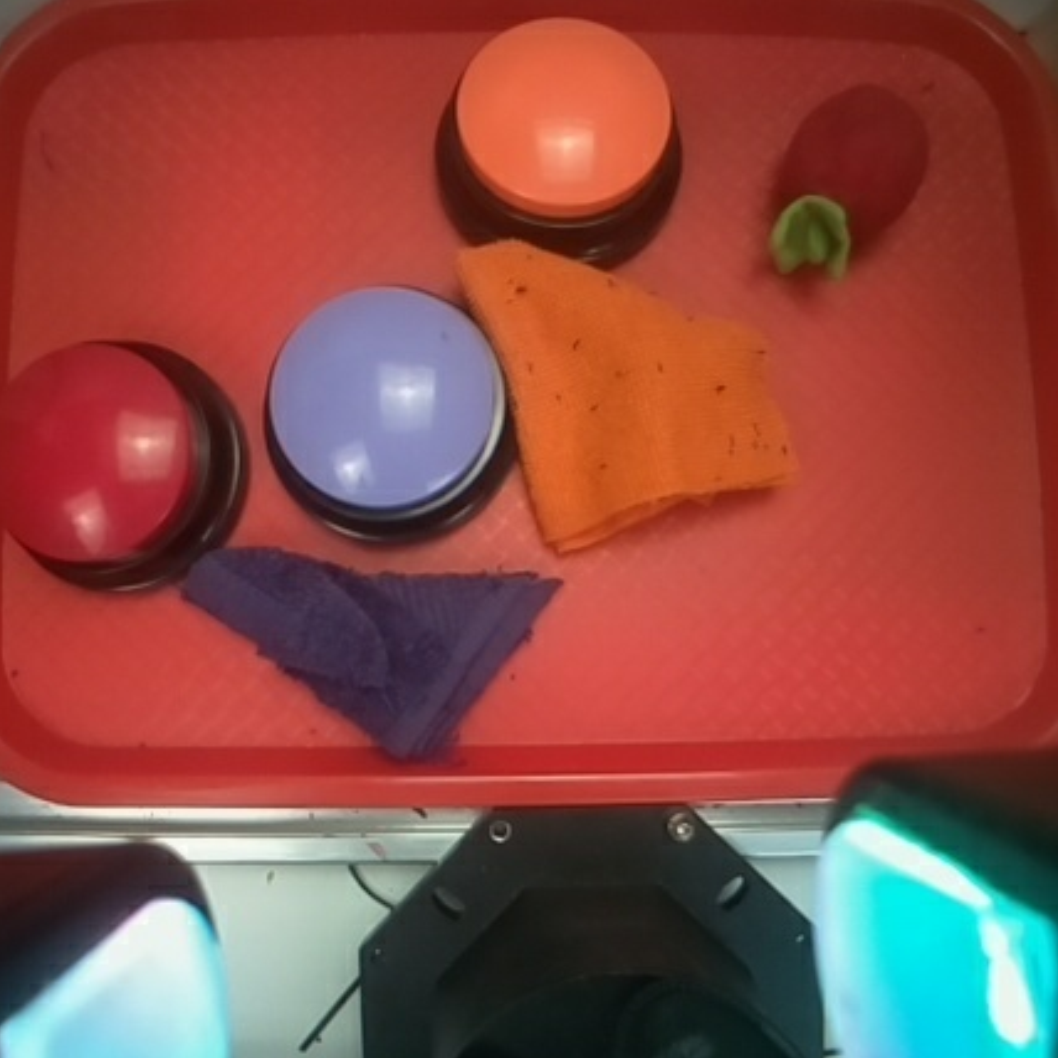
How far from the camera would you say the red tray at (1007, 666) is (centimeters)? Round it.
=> 30 centimeters.
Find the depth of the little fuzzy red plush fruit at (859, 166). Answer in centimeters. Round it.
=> 26 centimeters.
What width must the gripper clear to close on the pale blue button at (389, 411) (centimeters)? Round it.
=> 8 centimeters.
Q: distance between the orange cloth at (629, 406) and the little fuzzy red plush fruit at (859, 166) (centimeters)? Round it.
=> 11 centimeters.
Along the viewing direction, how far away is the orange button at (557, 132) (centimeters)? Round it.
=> 27 centimeters.
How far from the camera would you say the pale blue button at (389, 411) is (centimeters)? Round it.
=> 26 centimeters.
